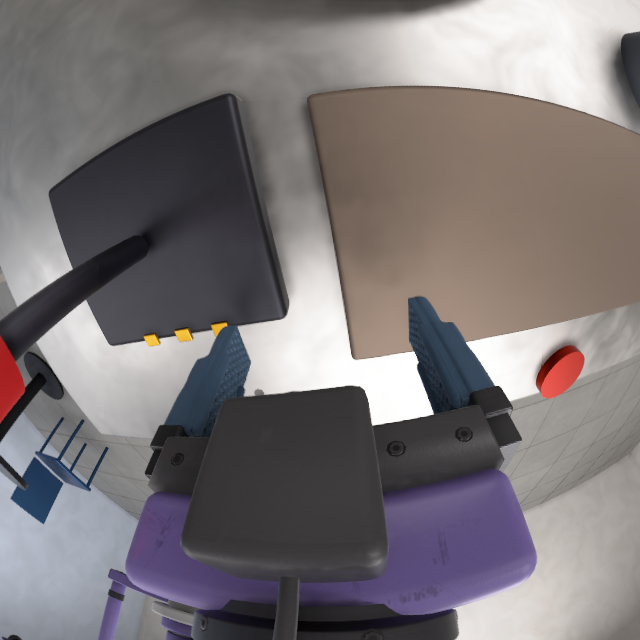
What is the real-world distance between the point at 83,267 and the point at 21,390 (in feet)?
0.210

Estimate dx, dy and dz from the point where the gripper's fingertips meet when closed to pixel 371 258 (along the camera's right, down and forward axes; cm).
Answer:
(2.9, -4.4, 0.9)

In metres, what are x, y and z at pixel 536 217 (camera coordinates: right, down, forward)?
(0.148, -0.070, 0.146)

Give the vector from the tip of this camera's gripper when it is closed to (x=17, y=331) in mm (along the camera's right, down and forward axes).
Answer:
(-107, -3, -100)

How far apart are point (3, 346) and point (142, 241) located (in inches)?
4.27

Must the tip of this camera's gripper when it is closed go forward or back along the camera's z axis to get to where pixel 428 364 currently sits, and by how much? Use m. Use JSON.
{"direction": "back", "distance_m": 0.037}

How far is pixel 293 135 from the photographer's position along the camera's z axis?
138 mm

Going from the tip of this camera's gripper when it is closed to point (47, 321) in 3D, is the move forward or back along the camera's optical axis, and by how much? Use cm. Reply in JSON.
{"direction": "back", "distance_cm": 8.5}

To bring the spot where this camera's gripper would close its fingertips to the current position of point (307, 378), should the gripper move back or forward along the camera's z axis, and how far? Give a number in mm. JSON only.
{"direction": "forward", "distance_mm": 71}

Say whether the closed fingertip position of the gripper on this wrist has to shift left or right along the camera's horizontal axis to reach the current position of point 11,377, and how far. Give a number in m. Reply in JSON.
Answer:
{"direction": "left", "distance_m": 0.097}

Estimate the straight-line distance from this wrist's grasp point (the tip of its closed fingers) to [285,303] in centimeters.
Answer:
3.4

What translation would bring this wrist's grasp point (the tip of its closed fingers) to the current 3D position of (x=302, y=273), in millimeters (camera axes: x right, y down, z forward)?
(-14, -37, 25)

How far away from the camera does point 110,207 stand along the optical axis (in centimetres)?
13.5

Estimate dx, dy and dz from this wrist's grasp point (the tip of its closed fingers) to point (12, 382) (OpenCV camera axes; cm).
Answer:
(-9.8, 1.2, -10.9)

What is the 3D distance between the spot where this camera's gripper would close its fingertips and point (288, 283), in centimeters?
4.8

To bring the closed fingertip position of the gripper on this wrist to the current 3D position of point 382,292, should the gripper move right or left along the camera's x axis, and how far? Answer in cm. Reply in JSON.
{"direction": "right", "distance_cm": 3.8}

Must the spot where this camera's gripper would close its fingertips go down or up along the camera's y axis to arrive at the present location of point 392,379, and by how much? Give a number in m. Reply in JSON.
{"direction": "down", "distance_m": 0.043}

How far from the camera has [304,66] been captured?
0.380 feet

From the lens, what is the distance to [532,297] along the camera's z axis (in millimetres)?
176
